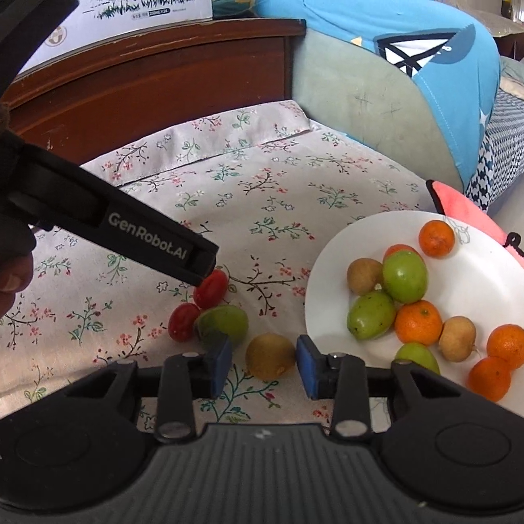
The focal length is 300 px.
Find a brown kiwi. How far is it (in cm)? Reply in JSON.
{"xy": [270, 356], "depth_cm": 16.2}
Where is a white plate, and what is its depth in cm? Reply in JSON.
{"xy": [480, 258], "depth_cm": 20.9}
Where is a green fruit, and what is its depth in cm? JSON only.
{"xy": [223, 322], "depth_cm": 17.5}
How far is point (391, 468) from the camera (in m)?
0.043
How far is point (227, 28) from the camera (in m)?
0.288
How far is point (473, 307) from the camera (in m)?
0.187
